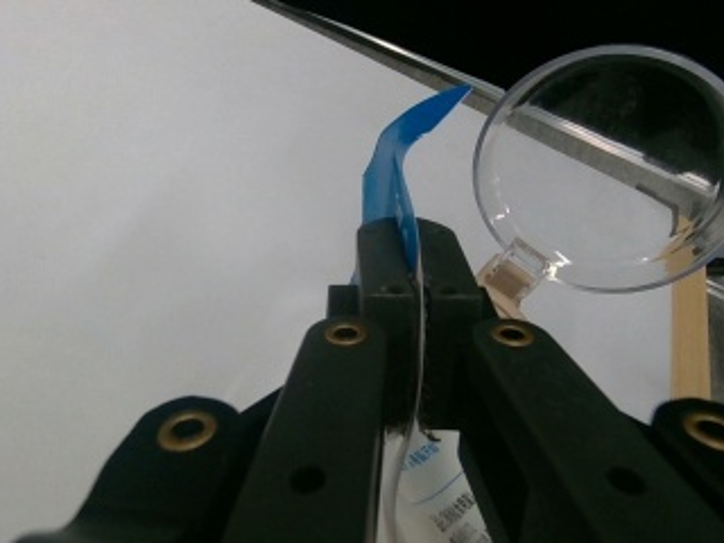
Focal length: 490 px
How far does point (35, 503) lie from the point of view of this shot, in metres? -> 0.20 m
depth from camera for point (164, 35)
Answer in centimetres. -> 35 cm
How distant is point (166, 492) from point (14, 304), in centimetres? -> 23 cm
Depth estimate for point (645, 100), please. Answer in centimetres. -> 14 cm
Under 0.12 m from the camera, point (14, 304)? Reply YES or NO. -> NO
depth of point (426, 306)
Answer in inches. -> 4 in
